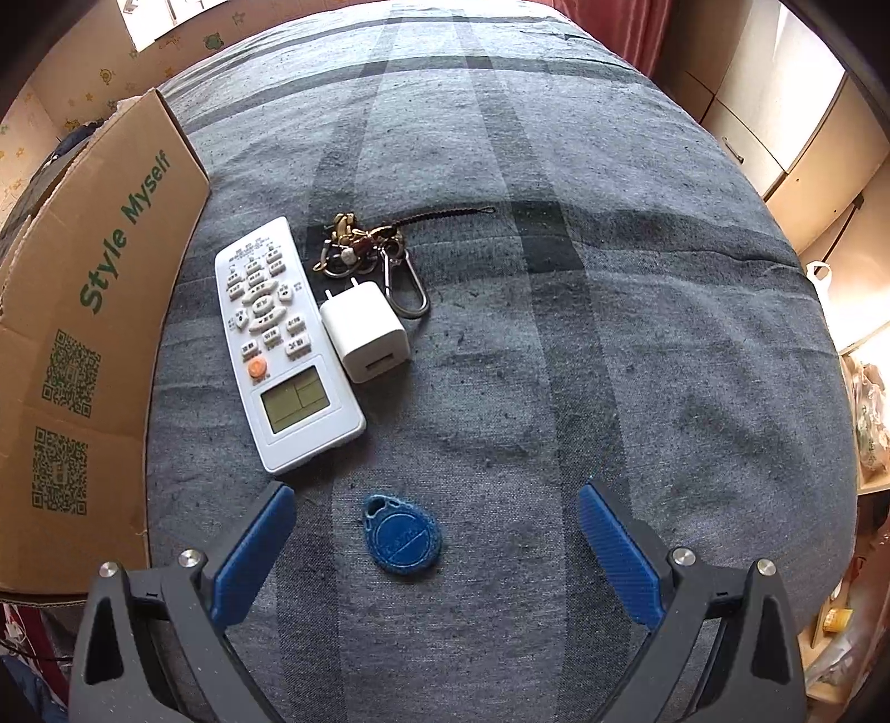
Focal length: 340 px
Prompt: Is there more horizontal room between the white remote and the left edge of the photo than between it and the right edge?
Response: No

Prompt: Suppose a robot drags the white remote a little to the left. Relative to the image, is that toward the centre or away from the centre?
Response: Away from the centre

Prompt: In pixel coordinates with the origin at the top-left and y increasing downward, which has the larger y value: the blue key fob or the white remote?
Response: The blue key fob

